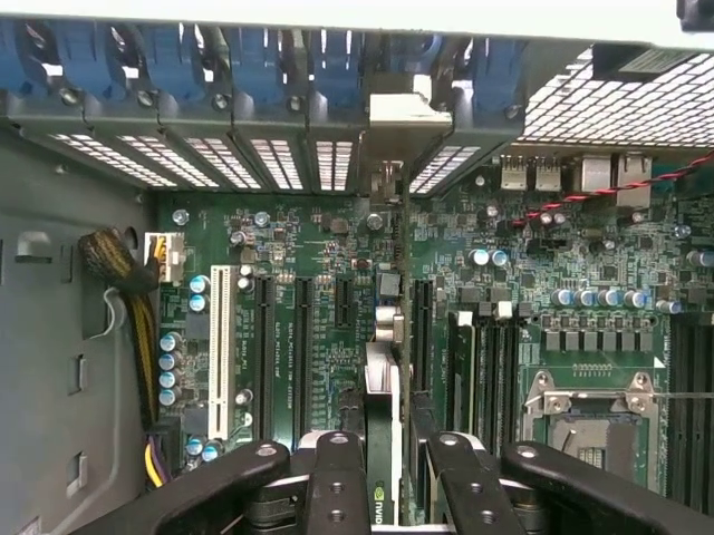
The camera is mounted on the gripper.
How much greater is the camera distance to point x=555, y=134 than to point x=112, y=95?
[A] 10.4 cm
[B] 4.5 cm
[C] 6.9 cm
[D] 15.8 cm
[C]
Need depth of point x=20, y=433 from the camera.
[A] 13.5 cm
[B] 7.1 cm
[A]
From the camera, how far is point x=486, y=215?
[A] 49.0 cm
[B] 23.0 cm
[B]
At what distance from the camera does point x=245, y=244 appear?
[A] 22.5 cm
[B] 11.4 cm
[A]
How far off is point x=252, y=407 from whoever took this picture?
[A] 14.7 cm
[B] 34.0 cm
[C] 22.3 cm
[C]
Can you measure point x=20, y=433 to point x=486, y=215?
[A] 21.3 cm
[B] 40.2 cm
[A]
